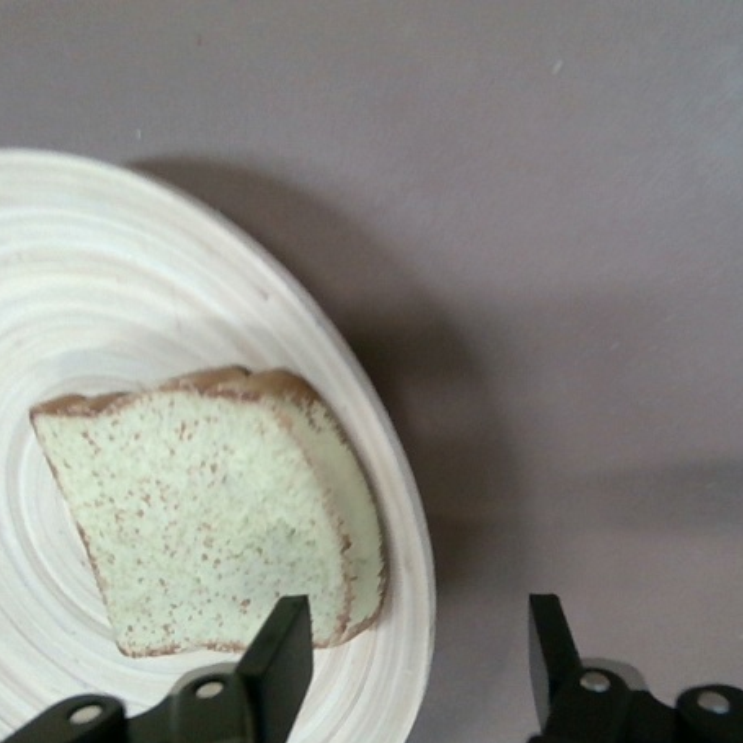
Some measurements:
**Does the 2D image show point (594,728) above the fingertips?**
Nope.

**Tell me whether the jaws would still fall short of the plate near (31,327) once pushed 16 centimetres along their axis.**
Nope

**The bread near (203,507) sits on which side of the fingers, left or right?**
With the gripper as reference, the bread near (203,507) sits to the left.

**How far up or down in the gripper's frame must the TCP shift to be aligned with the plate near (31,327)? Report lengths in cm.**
In the tool frame, the vertical correction needed to align with the plate near (31,327) is 7.6 centimetres up.

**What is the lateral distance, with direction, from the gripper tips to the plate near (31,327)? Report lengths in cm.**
The left/right gap between the gripper fingers and the plate near (31,327) measures 16.0 centimetres to the left.

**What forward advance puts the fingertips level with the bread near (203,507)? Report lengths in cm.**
The along-axis distance from the fingertips to the bread near (203,507) works out to 5.5 centimetres.

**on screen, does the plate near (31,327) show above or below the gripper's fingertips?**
The plate near (31,327) appears above the gripper's fingertips in the picture.

